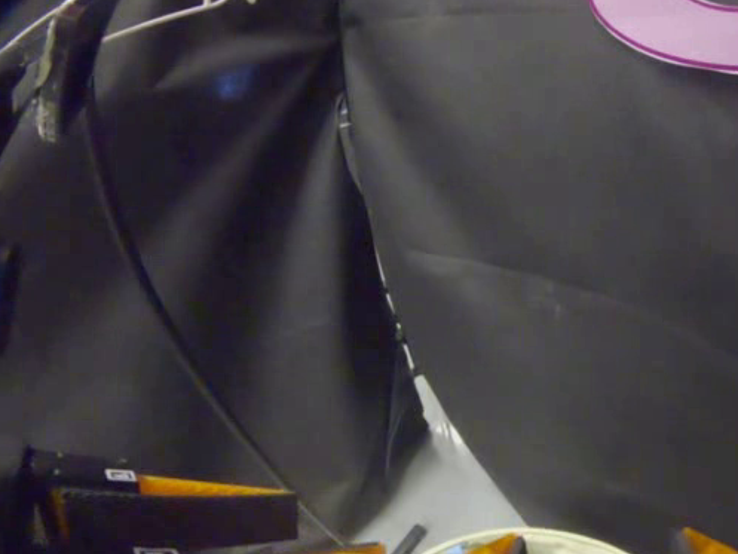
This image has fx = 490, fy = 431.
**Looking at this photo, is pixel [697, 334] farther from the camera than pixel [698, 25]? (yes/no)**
yes

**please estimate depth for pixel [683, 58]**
about 285 millimeters

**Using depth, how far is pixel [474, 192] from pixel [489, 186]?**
about 26 millimeters

